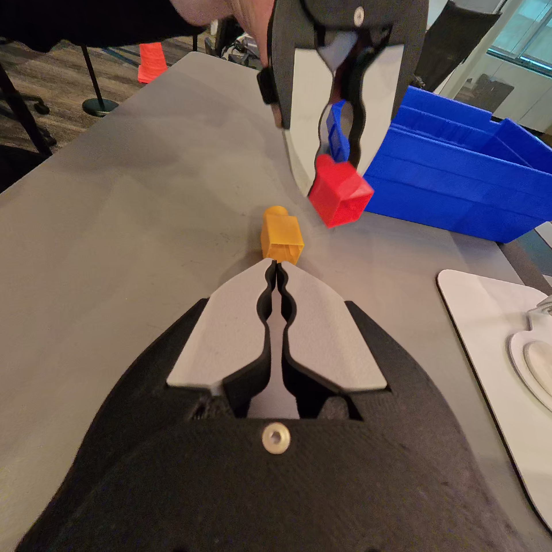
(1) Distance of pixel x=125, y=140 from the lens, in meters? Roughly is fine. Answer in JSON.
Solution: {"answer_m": 0.29}
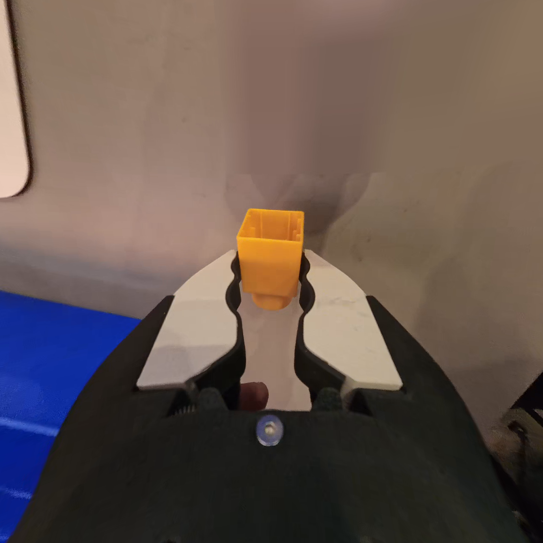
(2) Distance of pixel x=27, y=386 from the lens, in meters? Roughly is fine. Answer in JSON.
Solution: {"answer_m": 0.12}
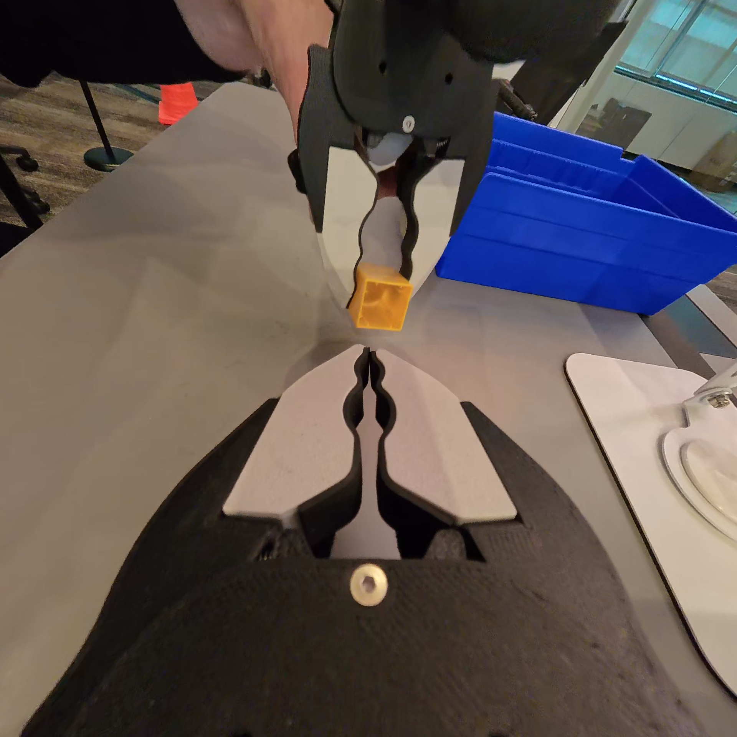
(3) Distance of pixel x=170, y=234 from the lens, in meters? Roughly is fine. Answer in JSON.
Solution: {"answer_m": 0.27}
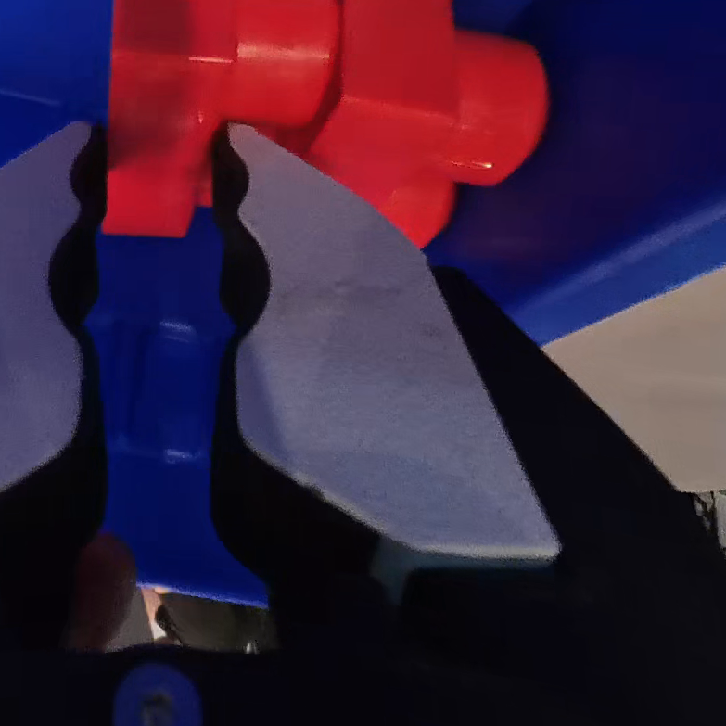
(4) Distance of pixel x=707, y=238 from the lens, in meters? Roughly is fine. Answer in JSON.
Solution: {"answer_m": 0.11}
